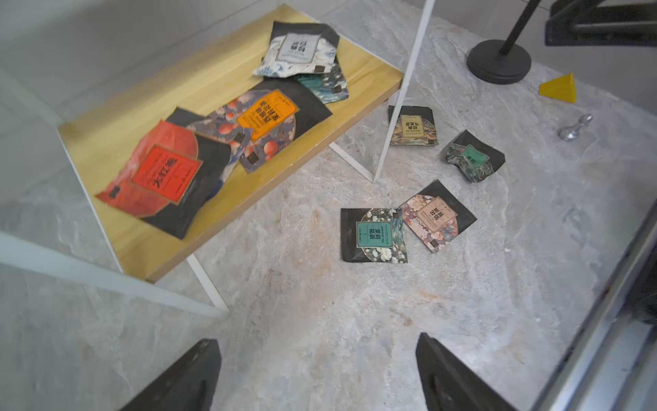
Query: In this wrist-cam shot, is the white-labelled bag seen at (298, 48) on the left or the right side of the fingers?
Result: Left
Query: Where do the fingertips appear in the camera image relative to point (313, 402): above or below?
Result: Above
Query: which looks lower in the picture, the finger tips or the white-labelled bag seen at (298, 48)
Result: The finger tips
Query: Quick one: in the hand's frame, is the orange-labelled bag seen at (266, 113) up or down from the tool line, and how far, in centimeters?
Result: Up by 7.2 cm
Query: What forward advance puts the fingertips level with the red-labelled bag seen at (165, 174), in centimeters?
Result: 10.8 cm
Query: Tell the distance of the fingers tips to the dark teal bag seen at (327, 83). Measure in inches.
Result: 7.9 in
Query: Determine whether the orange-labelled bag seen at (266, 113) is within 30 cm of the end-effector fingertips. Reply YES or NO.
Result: YES
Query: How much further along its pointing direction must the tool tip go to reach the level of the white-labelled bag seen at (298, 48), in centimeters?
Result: 20.8 cm
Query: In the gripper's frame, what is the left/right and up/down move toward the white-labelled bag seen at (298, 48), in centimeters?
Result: Left by 2.1 cm and up by 12.3 cm
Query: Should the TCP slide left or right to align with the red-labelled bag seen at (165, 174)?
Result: Left
